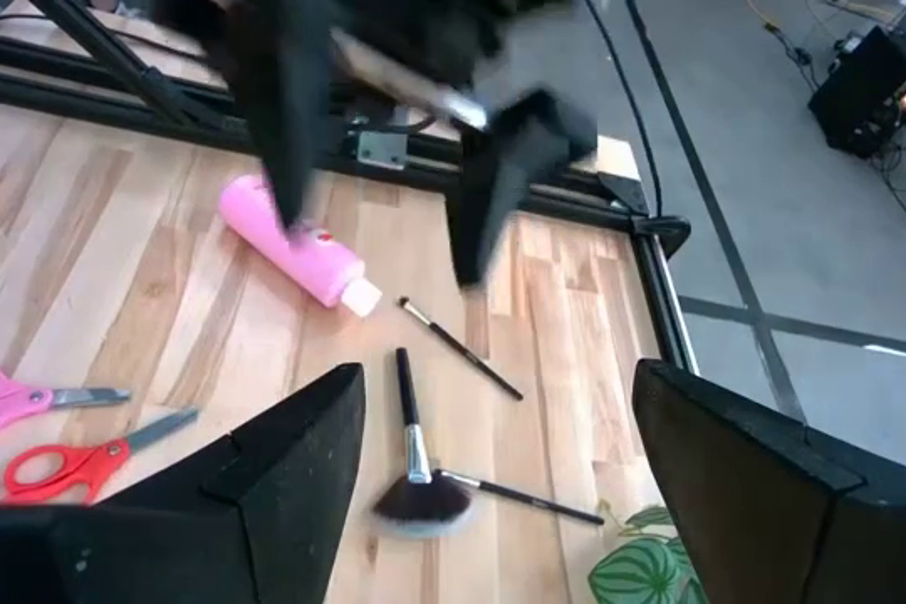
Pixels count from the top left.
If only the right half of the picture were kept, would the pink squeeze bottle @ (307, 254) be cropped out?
Yes.
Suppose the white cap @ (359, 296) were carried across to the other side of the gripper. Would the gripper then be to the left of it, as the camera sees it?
Yes.
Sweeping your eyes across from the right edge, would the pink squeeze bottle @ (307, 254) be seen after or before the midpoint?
After.
